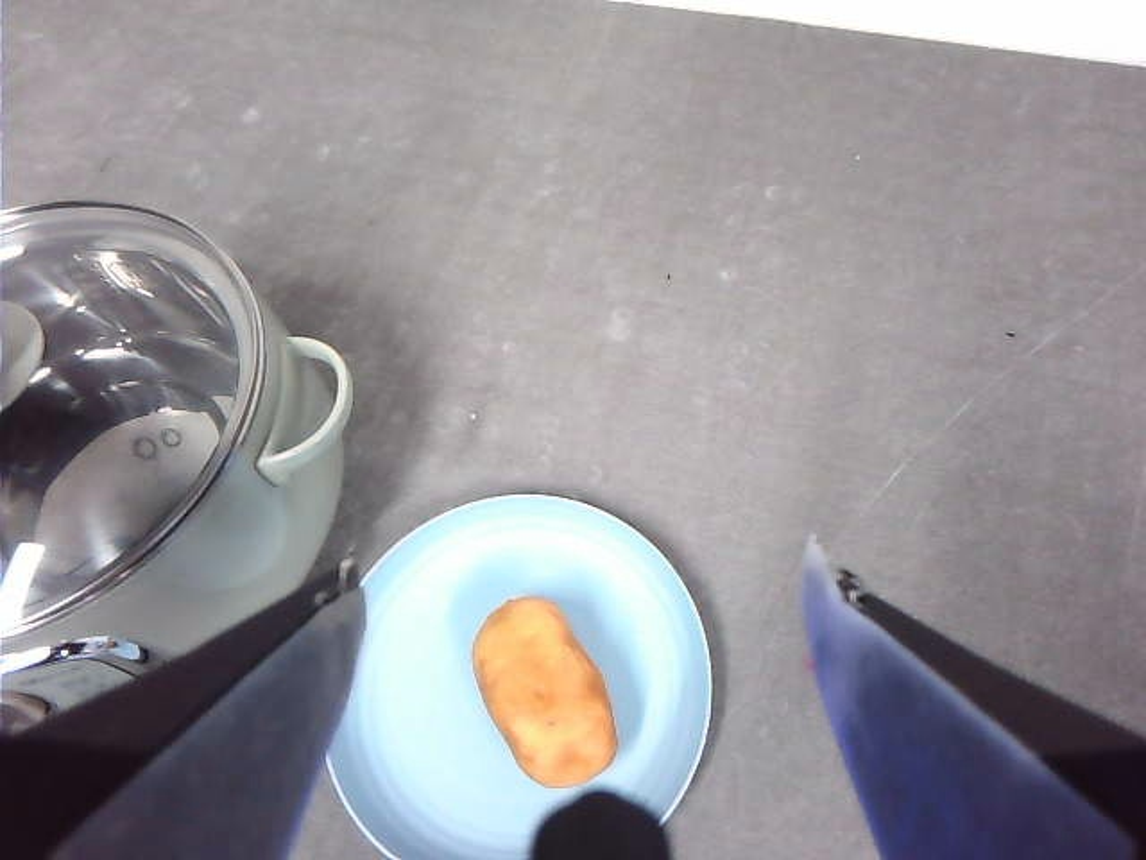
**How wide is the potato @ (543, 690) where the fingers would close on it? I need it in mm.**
Approx. 54mm

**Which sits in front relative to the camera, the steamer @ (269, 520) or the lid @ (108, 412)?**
The steamer

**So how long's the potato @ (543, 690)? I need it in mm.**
Approx. 91mm

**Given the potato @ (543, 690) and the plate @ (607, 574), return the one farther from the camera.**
The plate

